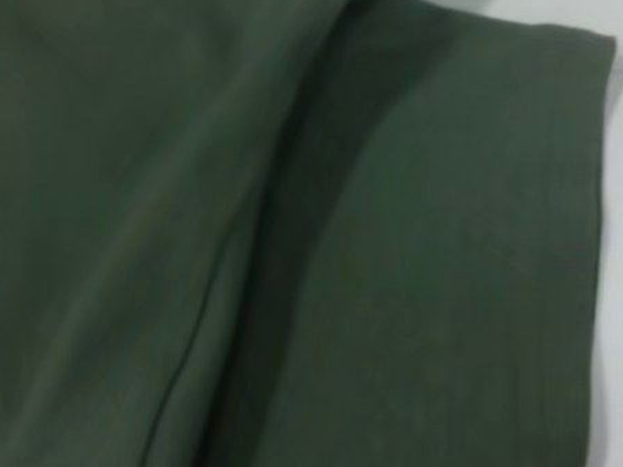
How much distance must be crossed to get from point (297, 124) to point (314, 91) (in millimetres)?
12

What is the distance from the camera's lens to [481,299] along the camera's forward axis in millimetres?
228

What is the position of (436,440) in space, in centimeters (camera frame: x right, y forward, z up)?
(3.2, 21.8, -5.4)

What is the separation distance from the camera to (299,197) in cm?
23.6

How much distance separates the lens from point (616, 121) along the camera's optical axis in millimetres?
245

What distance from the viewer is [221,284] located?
0.733ft

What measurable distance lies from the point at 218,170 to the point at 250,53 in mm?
37

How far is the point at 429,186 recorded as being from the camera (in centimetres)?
23.7

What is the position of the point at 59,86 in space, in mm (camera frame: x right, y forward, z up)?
(-73, 243, 43)

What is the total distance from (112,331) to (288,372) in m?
0.048

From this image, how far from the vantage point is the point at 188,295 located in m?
0.222

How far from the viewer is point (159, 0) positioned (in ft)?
0.821

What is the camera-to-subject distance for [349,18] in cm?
25.2

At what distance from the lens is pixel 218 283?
0.223m

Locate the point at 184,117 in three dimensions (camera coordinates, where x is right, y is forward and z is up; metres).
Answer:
(-0.037, 0.239, 0.033)

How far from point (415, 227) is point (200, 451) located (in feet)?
0.276

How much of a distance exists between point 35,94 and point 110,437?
102 mm

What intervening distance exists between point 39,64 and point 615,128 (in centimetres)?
16.7

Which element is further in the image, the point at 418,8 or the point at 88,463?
the point at 418,8
